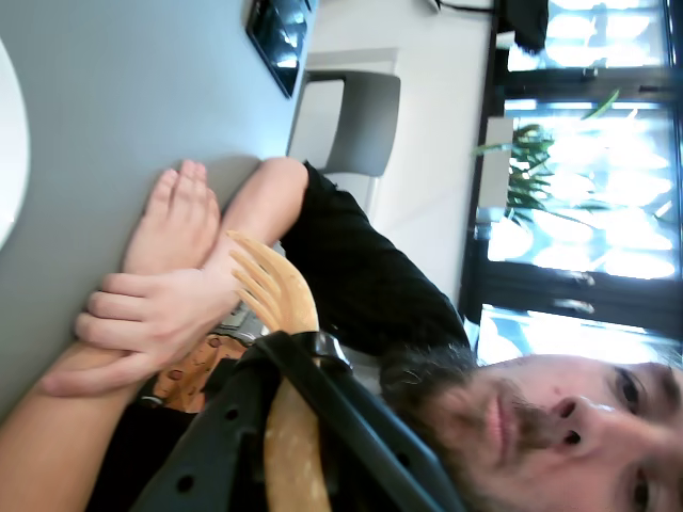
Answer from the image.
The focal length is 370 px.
Query: Point (89,399) vs point (195,232): is the first one nearer the camera? Answer in JSON.
Result: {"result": true}
Query: Point (195,217) vs point (96,284): is the first one nearer the camera? Answer in JSON.
Result: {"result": false}
Query: Please tell me the depth of point (159,230) as seen from the camera. I need it in centimeters. Answer in JSON.
Result: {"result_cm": 31.2}
Query: At what distance from the camera does point (196,230) appear, in centimeters? Answer in JSON.
Result: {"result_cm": 32.8}
Query: Is point (164,239) more distant from the camera than 41 centimetres? Answer in JSON.
Result: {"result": false}
Query: Point (164,239) is how far from point (159,230), in centimeters? Answer in JSON.
Result: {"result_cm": 0.9}
